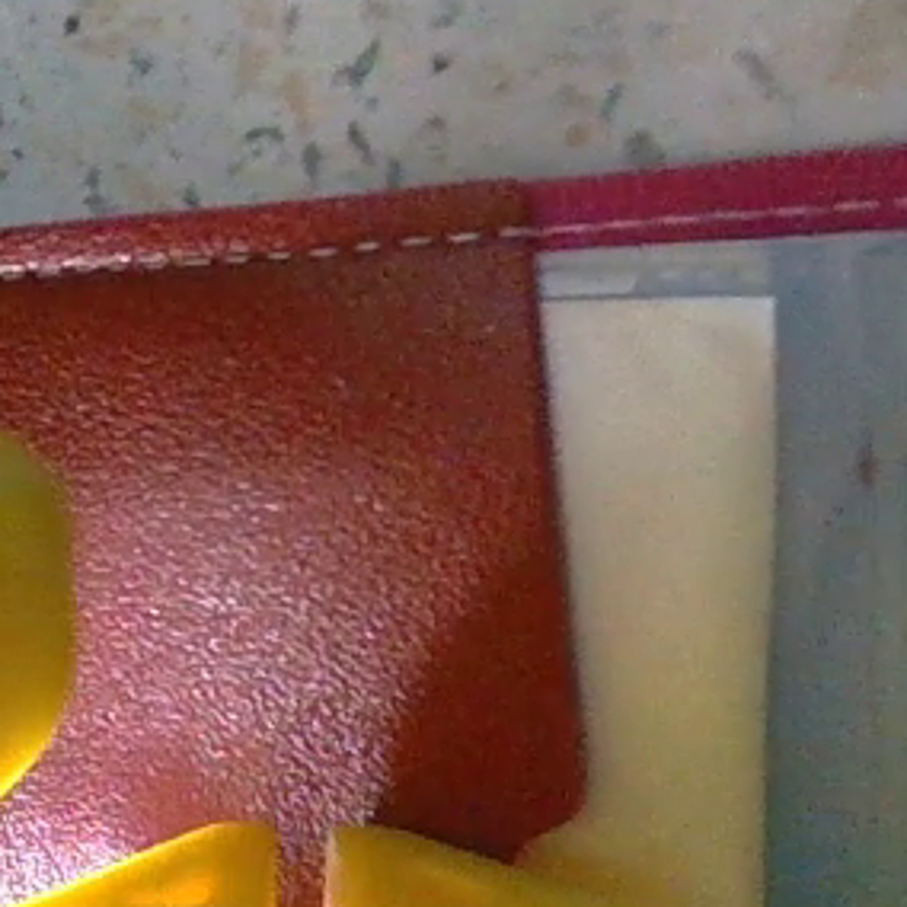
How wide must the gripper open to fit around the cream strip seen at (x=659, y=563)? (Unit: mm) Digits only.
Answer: 12
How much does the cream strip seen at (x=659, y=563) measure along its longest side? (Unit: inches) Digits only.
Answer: 1.6
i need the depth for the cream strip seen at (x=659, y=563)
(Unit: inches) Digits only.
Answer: 3.1
